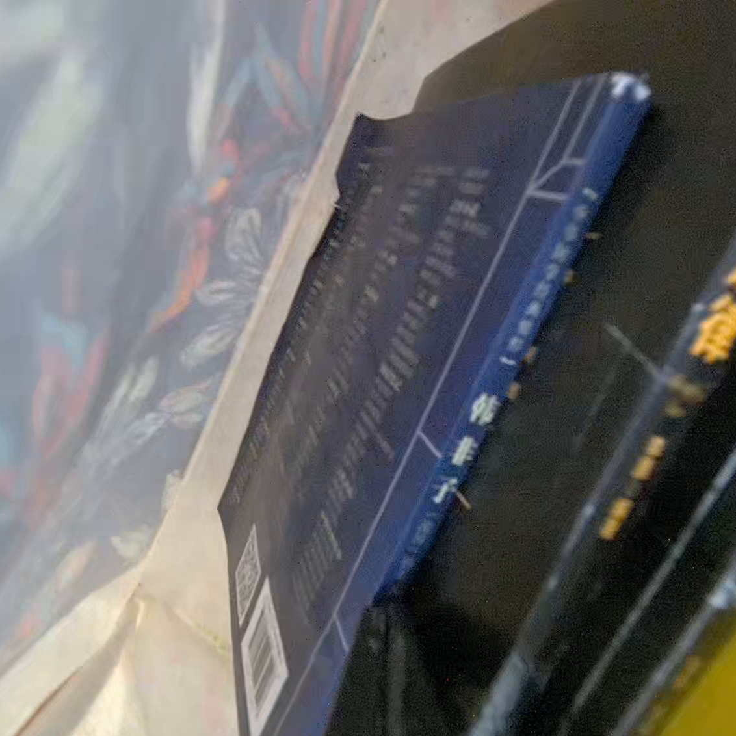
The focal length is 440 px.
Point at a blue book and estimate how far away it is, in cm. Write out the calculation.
Position in the image: (472, 185)
Opposite edges: (236, 679), (512, 92)
Span in the image = sqrt((512 - 236)**2 + (679 - 92)**2) = 649 px
Actual span ~ 15.5 cm
Depth = focal length * actual span / span in the image = 440 * 15.5 / 649 = 10.5 cm
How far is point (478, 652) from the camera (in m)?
0.073
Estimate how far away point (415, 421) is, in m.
0.096
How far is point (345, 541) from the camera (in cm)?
10.2
